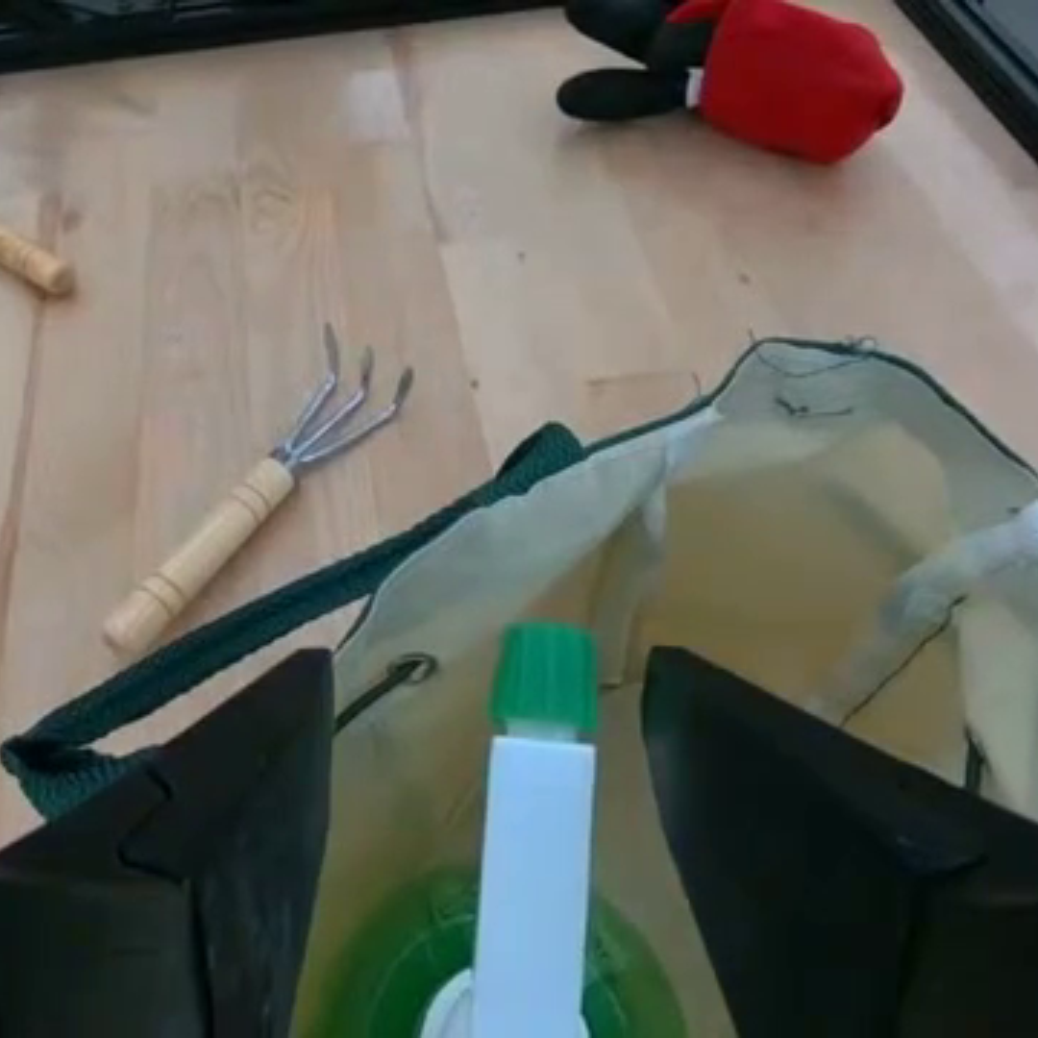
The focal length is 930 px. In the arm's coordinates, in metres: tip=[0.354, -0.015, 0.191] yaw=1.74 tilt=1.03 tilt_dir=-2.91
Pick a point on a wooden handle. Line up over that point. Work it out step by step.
Wooden handle: pixel (168, 589)
Going straight down, the gripper lands at: (490, 1018)
Error right in the picture ≈ -0.104 m
Error up in the picture ≈ 0.130 m
Picture right, in the arm's axes = (cos(yaw), sin(yaw)) = (cos(1.74), sin(1.74)) = (-0.168, 0.986)
Picture up, in the arm's axes = (-sin(yaw), cos(yaw)) = (-0.986, -0.168)
Move = error right * picture right + error up * picture up = -0.104 * (-0.168, 0.986) + 0.130 * (-0.986, -0.168) = (-0.111, -0.124) m
New position = tip + move = (0.354, -0.015) + (-0.111, -0.124) = (0.243, -0.139) m
Distance to move = sqrt((-0.111)^2 + (-0.124)^2) = 0.166 m
Lined up before moving (within 0.02 m)? 0.166 >= 0.02, so no
